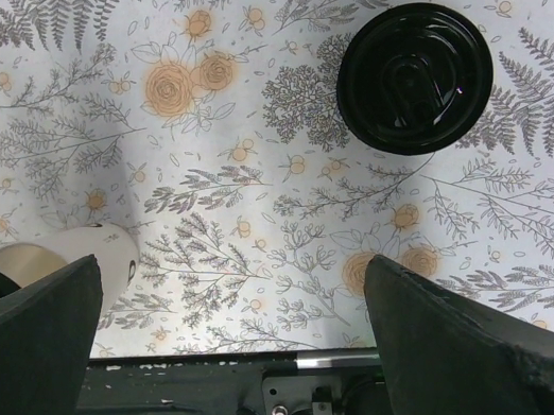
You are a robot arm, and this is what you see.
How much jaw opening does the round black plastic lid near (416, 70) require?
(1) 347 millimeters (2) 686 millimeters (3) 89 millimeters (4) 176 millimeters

3

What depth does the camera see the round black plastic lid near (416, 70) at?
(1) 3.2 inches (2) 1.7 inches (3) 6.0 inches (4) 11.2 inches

4

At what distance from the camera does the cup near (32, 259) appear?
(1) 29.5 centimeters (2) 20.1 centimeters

1

